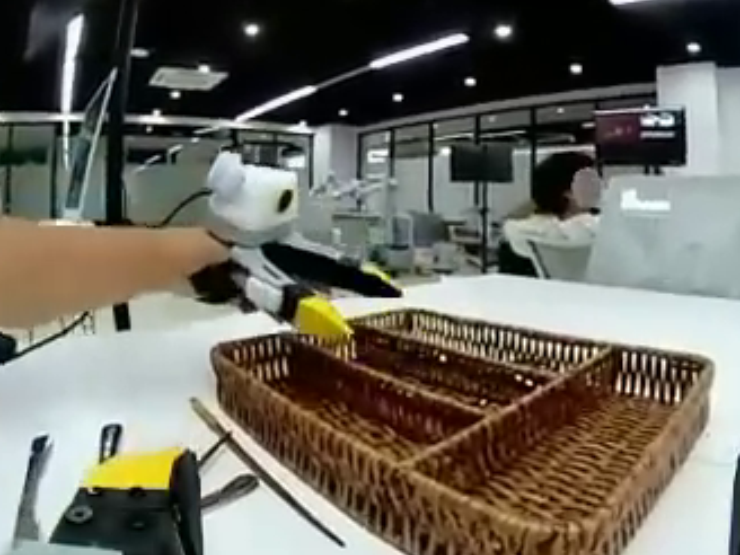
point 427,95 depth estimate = 5.71 metres.
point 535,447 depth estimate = 0.29 metres.
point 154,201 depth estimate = 5.45 metres.
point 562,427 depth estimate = 0.32 metres.
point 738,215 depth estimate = 0.74 metres.
